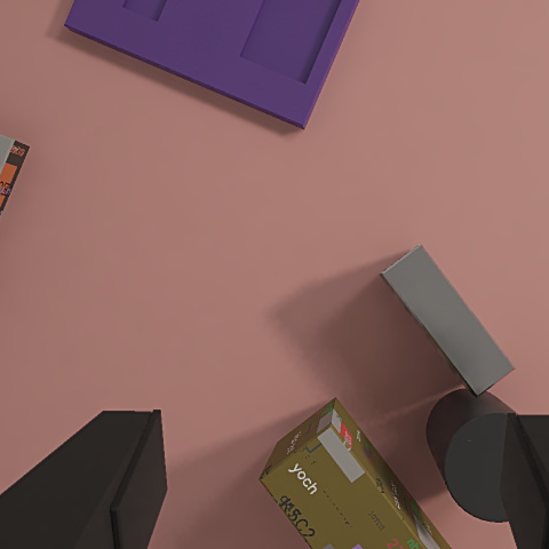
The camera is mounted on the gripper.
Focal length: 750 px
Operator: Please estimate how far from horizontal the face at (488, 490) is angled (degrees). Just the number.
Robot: 0
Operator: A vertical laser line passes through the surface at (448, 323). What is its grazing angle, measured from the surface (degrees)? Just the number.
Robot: 90
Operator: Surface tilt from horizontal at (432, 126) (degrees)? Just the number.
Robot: 0
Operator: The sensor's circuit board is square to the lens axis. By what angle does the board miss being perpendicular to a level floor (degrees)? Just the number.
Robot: 84
